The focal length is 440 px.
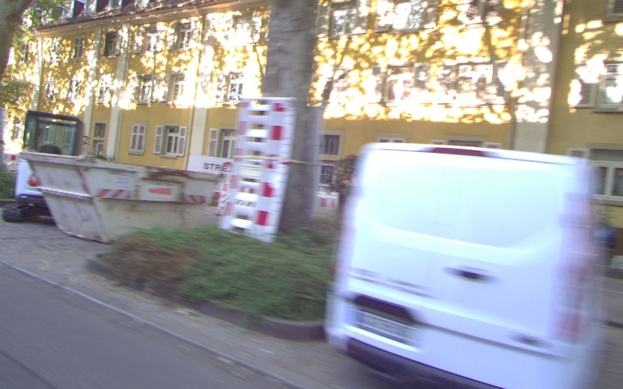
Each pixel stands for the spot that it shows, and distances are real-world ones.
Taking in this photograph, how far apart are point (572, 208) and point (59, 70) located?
121 feet

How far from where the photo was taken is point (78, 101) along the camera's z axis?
3105 cm

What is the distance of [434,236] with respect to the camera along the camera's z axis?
306cm

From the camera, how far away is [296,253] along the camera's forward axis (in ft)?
17.2

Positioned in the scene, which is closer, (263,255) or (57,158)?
(263,255)

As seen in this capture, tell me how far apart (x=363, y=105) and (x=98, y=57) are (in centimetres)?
2029

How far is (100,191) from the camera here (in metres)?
7.96

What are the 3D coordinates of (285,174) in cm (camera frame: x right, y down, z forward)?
(-36, -27, 631)

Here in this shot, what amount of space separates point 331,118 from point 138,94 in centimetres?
1419

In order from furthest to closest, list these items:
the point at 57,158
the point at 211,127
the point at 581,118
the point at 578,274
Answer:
the point at 211,127 → the point at 581,118 → the point at 57,158 → the point at 578,274

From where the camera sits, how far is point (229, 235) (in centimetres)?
601

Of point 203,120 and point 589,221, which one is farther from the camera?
point 203,120

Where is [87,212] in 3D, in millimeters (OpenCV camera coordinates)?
(-4007, 315, 8119)

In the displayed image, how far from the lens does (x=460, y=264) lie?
9.57 ft

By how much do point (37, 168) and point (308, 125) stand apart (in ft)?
17.3

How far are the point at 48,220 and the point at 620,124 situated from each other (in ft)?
55.3

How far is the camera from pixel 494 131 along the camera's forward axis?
1571cm

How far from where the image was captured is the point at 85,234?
8550 millimetres

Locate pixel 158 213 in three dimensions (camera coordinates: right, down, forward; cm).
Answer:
(-309, 37, 907)

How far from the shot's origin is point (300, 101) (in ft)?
21.3

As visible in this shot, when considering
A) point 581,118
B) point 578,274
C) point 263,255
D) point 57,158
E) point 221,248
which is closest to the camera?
point 578,274

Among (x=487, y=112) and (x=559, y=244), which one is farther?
(x=487, y=112)

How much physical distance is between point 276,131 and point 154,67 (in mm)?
23134
